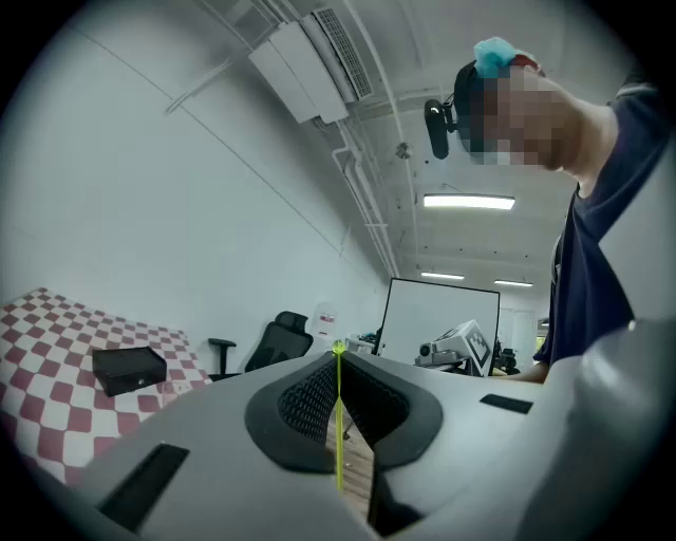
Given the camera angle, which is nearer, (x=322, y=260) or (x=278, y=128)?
(x=278, y=128)

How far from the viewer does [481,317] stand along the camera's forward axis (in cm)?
126.8

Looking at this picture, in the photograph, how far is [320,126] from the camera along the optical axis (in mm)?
1525

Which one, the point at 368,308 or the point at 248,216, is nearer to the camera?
the point at 248,216

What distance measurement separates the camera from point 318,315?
82.01 inches

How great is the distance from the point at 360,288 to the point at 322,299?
1.383 m

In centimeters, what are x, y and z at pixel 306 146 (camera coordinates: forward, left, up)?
(165.3, 37.9, 153.8)

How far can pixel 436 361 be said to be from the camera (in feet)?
0.665

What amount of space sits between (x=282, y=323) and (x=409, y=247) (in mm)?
4236

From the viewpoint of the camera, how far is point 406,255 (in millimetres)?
4784

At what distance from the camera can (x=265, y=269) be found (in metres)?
1.414

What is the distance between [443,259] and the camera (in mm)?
4319

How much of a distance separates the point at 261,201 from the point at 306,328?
1.570 m

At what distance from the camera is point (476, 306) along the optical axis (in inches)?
51.43

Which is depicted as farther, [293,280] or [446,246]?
[446,246]

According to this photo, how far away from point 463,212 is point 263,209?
11.849 ft

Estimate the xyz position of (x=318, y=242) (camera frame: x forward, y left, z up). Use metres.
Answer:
(2.064, 0.253, 0.375)
